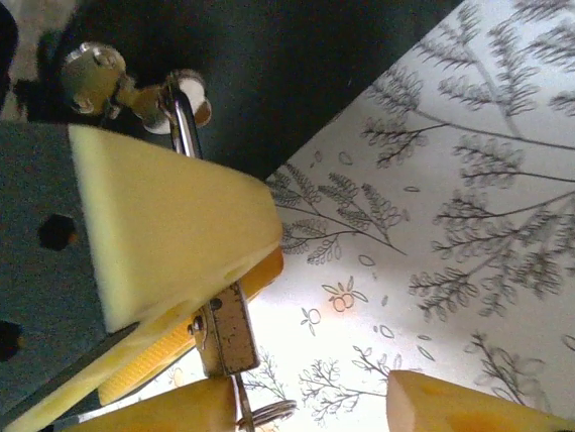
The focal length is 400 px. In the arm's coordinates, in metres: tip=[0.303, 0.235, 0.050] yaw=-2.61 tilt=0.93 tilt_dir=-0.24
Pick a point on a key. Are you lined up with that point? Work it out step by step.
Key: pixel (241, 397)
Going straight down, the gripper lands at: (397, 370)
Error right in the picture ≈ -0.011 m
Error up in the picture ≈ -0.001 m
Picture right, in the arm's axes = (cos(yaw), sin(yaw)) = (cos(-2.61), sin(-2.61)) = (-0.862, -0.507)
Picture up, in the arm's axes = (-sin(yaw), cos(yaw)) = (0.507, -0.862)
Move = error right × picture right + error up × picture up = -0.011 × (-0.862, -0.507) + (-0.001) × (0.507, -0.862) = (0.009, 0.006) m
New position = tip + move = (0.303, 0.235) + (0.009, 0.006) = (0.312, 0.241) m
Distance to move = √(0.009² + 0.006²) = 0.011 m
Lined up (within 0.02 m)? 0.011 < 0.02, so yes
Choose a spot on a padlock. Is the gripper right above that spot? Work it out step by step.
Padlock: pixel (231, 338)
Going straight down, the gripper lands at: (397, 370)
Error right in the picture ≈ -0.002 m
Error up in the picture ≈ 0.014 m
Picture right, in the arm's axes = (cos(yaw), sin(yaw)) = (cos(-2.61), sin(-2.61)) = (-0.862, -0.507)
Picture up, in the arm's axes = (-sin(yaw), cos(yaw)) = (0.507, -0.862)
Move = error right × picture right + error up × picture up = -0.002 × (-0.862, -0.507) + 0.014 × (0.507, -0.862) = (0.009, -0.011) m
New position = tip + move = (0.303, 0.235) + (0.009, -0.011) = (0.312, 0.224) m
Distance to move = √(0.009² + (-0.011)²) = 0.014 m
Lined up (within 0.02 m)? 0.014 < 0.02, so yes
